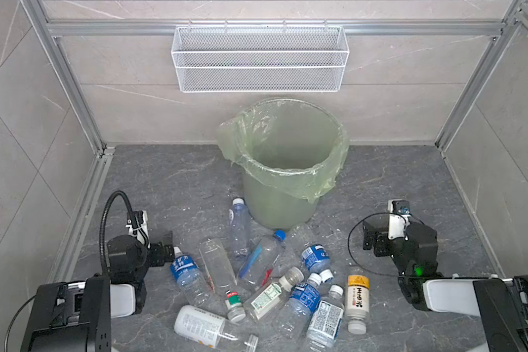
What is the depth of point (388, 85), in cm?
108.3
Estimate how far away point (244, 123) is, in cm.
90.2
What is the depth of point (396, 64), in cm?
103.5
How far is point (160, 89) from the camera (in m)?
1.087
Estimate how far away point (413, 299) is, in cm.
70.3
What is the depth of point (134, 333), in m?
0.845
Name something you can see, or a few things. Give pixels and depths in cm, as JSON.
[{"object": "purple Ganten water bottle", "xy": [239, 219], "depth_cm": 102.8}, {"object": "green plastic bin liner", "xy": [295, 144], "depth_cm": 104.5}, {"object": "clear bottle blue cap", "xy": [264, 253], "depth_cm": 95.7}, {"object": "grey mesh waste bin", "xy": [275, 207], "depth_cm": 87.2}, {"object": "white wire mesh shelf", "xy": [257, 64], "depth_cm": 95.3}]
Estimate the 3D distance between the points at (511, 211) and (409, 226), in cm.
43.4
